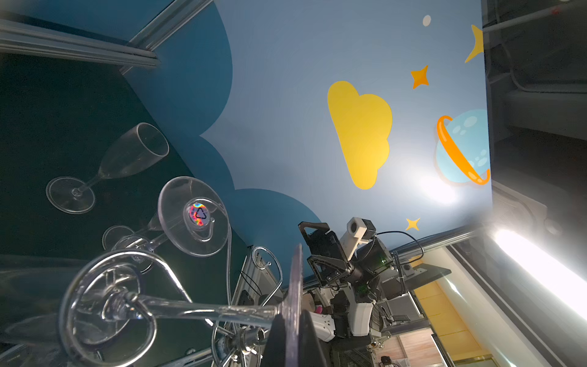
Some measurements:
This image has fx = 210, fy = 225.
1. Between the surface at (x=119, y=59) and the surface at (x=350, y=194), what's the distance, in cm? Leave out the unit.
77.1
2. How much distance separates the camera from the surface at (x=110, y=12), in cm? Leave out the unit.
44.1
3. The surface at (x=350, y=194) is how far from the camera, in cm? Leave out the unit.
78.9
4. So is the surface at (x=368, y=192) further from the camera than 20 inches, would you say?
Yes.
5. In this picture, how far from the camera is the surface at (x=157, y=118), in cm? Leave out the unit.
68.8
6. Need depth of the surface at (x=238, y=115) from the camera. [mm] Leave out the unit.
676
